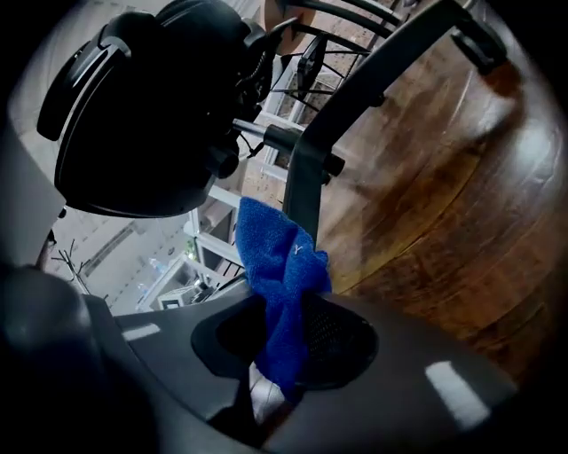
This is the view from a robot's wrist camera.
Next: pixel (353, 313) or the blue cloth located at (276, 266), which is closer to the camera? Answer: It looks like pixel (353, 313) is nearer.
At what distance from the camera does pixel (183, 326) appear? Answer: Roughly 4 centimetres.
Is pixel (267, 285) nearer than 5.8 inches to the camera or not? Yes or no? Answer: Yes.
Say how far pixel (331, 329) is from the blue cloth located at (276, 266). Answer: approx 6 centimetres
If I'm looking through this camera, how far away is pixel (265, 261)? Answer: The depth is 10 centimetres.
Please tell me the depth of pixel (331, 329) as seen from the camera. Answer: Around 6 centimetres.
